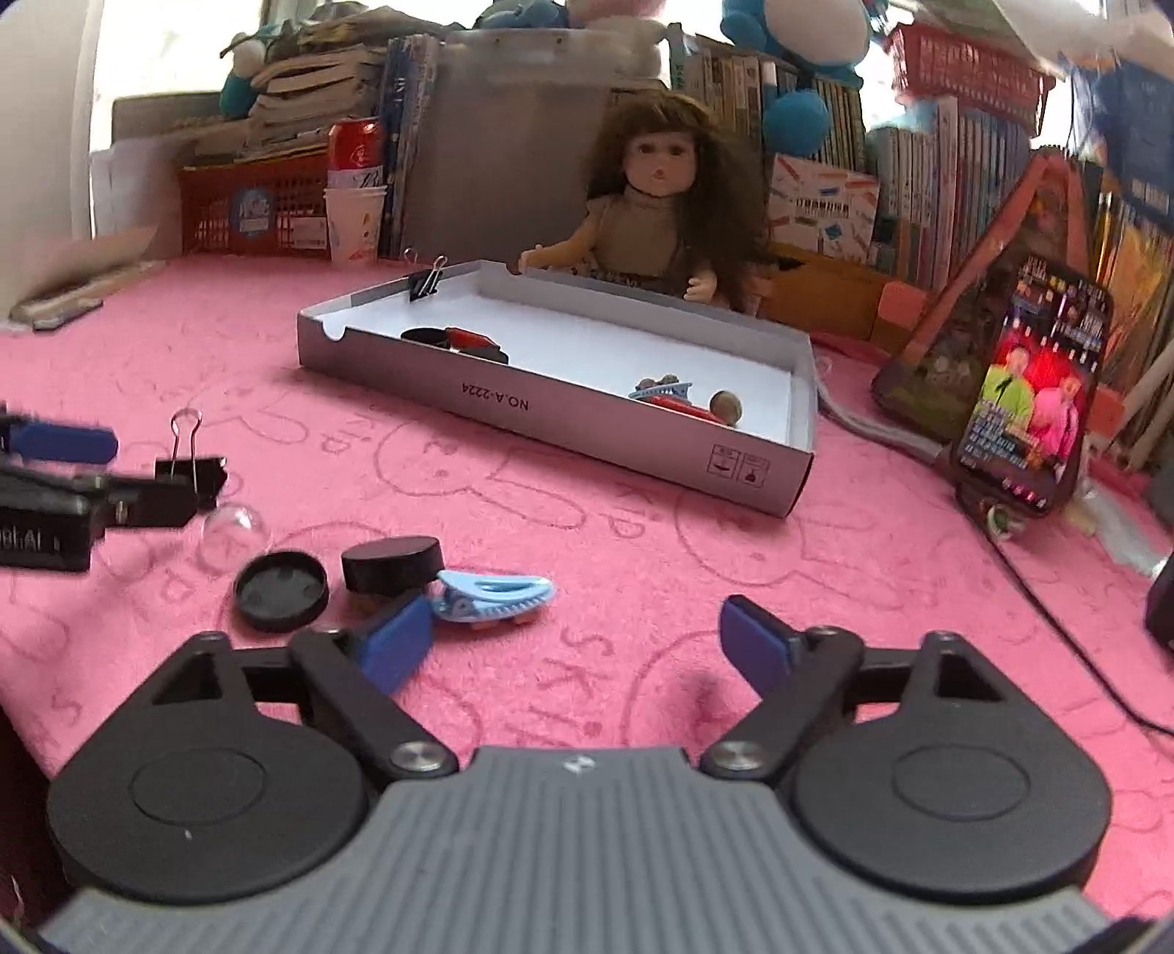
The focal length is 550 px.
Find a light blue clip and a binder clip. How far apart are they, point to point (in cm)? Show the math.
Light blue clip: pixel (470, 597), depth: about 15.1 cm
Binder clip: pixel (205, 475), depth: about 18.6 cm
Gap in the image plane: about 12.7 cm
Depth gap = 18.6 - 15.1 = 3.5 cm
Total distance = sqrt(gap in the image plane^2 + depth gap^2) = sqrt(12.7^2 + 3.5^2) = 13.2 cm
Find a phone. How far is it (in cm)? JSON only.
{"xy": [1017, 448], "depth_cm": 25.0}
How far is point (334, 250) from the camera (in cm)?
56.5
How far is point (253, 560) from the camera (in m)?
0.17
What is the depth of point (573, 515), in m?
0.23
